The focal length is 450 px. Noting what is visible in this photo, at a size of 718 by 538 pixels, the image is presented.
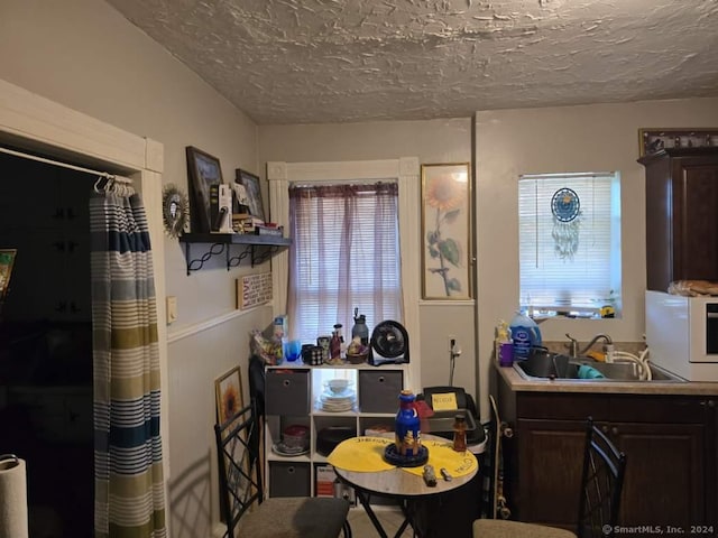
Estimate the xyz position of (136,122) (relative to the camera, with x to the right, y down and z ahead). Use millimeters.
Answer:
(-847, -557, 1712)

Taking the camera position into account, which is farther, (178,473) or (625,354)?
(625,354)

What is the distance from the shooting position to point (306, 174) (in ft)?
10.2

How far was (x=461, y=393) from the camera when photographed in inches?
108

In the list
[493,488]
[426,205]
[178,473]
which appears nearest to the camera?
[178,473]

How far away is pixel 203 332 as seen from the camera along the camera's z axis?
2.23m

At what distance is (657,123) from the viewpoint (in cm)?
273

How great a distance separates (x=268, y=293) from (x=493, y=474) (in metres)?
1.80

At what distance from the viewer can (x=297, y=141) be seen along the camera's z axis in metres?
3.11

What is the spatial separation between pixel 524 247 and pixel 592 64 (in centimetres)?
121

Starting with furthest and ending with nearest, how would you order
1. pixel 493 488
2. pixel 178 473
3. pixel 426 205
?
1. pixel 426 205
2. pixel 493 488
3. pixel 178 473

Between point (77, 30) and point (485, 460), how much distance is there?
8.77 feet

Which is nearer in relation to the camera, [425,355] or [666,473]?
[666,473]

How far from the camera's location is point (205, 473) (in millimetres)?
2277

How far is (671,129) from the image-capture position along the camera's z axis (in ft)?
8.91

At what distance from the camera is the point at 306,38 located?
1.84m

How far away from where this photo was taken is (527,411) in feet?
7.66

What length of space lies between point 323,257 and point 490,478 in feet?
5.61

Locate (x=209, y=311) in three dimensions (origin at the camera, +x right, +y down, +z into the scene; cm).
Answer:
(-77, 22, 232)

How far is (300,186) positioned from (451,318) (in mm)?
1381

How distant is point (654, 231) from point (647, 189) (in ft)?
0.88

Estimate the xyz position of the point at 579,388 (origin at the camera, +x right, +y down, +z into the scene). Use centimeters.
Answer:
(112, 60, 228)

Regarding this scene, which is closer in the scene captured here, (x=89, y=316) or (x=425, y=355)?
(x=89, y=316)
